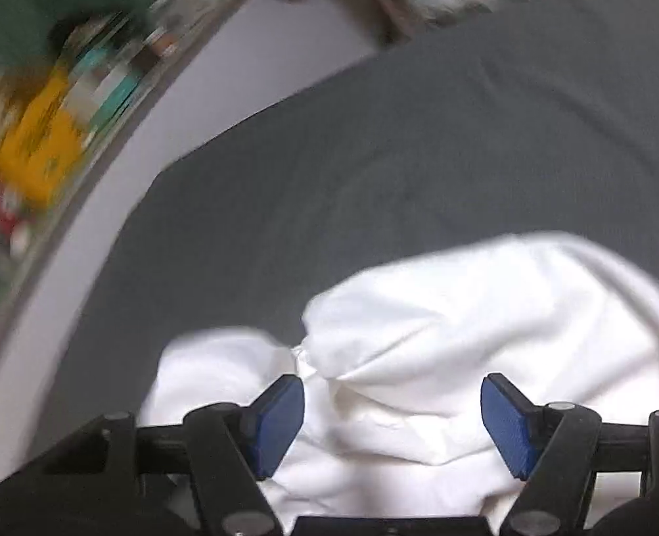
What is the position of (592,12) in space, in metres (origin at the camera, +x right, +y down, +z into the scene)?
(0.242, -0.247, 0.367)

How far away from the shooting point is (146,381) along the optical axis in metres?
0.579

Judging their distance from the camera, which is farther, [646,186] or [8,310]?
[8,310]

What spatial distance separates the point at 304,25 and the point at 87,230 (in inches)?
37.33

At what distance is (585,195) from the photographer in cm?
29.1

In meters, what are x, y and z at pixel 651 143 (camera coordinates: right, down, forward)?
(0.212, -0.085, 0.266)

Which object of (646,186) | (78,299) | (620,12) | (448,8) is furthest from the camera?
(448,8)

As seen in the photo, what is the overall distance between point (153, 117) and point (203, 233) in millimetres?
572

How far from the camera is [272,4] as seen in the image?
1.357 metres

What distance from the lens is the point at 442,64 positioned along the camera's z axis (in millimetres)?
494

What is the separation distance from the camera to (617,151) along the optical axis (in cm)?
28.5

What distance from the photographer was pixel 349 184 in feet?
1.671

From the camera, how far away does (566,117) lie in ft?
1.093

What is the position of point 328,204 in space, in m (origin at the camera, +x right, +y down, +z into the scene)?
(-0.002, -0.067, 0.517)

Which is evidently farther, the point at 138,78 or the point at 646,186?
the point at 138,78

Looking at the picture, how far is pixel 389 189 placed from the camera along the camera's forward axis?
0.456m

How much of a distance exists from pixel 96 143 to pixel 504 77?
36.67 inches

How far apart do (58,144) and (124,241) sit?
0.516 m

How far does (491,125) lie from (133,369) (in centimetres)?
53.5

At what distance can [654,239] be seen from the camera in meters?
0.237

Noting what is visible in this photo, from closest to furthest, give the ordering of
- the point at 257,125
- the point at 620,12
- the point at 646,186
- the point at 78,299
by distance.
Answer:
the point at 646,186, the point at 620,12, the point at 257,125, the point at 78,299

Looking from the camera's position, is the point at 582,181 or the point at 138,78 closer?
the point at 582,181

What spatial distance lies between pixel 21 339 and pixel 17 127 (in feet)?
2.053
